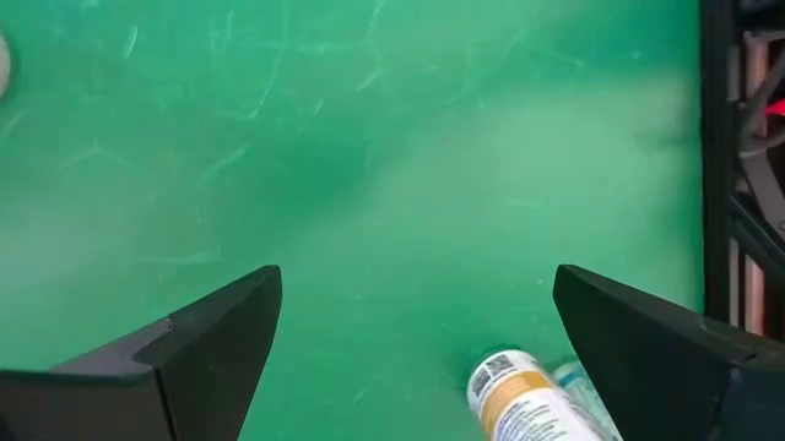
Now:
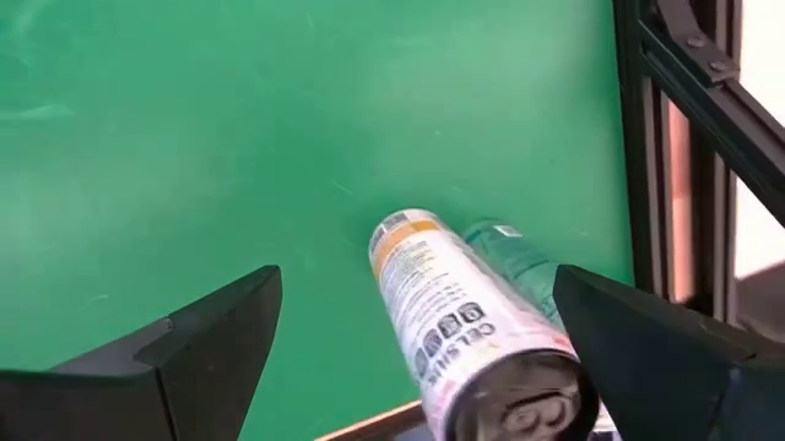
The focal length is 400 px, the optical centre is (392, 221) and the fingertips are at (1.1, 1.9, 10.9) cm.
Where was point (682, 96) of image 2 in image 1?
[763, 257]
